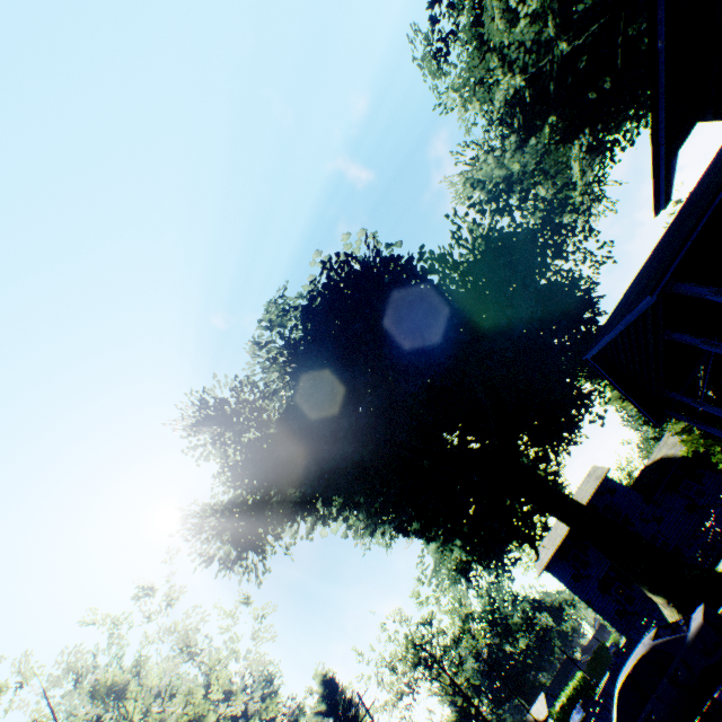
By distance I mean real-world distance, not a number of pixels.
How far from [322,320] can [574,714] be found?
30.8 metres

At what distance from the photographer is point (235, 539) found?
16.4m

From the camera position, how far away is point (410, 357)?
55.4ft

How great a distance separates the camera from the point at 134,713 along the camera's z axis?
20.9 meters

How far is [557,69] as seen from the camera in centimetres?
2867

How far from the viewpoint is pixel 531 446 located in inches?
914

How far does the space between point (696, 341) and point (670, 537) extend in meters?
28.7

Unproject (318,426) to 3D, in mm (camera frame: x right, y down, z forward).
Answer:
(-2395, 3736, 20438)

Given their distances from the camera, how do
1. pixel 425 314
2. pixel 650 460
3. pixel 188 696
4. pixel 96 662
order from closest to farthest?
1. pixel 425 314
2. pixel 188 696
3. pixel 650 460
4. pixel 96 662

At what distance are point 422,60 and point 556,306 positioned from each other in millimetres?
28124

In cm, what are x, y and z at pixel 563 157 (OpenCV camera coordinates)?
(1657, -1667, 2955)

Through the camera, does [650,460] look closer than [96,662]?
Yes

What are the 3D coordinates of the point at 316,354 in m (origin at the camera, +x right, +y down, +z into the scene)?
(-2.56, -0.36, 20.72)

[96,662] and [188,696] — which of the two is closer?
[188,696]

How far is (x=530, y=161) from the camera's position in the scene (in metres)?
31.3

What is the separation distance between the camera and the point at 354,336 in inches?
741

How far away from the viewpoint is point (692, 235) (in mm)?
7684

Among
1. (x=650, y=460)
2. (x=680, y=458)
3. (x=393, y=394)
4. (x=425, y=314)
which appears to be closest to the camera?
(x=425, y=314)

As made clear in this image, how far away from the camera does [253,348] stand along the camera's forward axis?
21.3m

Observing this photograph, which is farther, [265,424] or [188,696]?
[188,696]

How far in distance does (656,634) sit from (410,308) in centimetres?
1214

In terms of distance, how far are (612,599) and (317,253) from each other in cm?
3607

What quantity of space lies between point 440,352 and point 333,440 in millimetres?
8080
